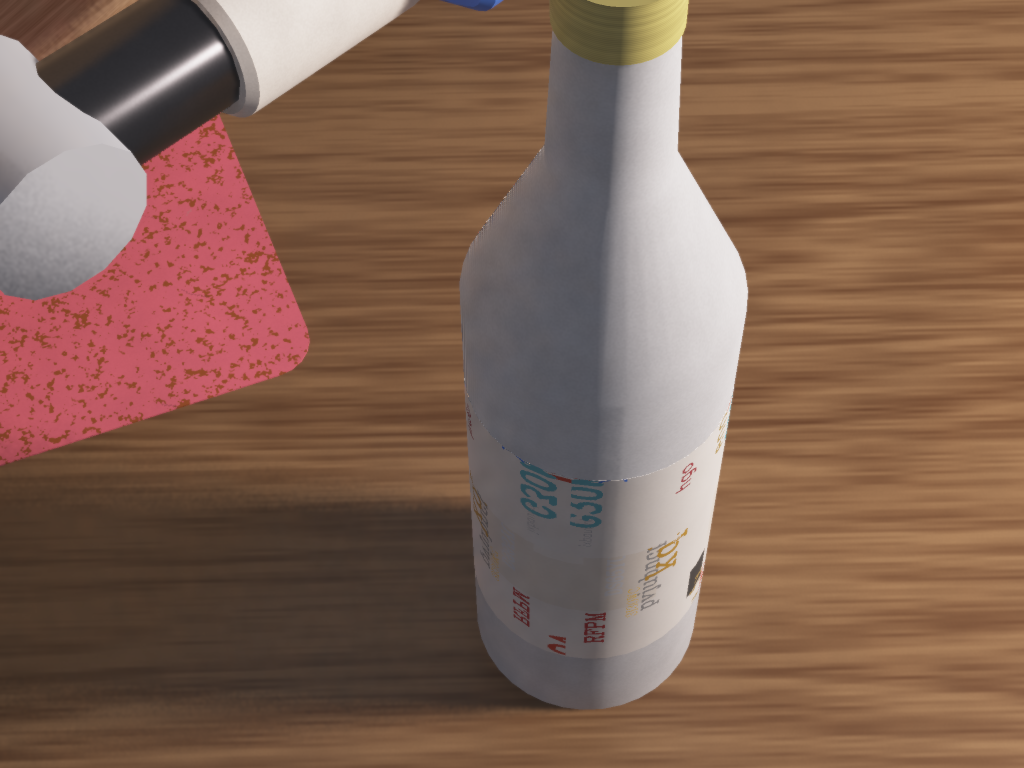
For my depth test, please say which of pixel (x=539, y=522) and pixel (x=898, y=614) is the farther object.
pixel (x=898, y=614)
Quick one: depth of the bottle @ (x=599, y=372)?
44.7 centimetres
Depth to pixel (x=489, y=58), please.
77.6 centimetres
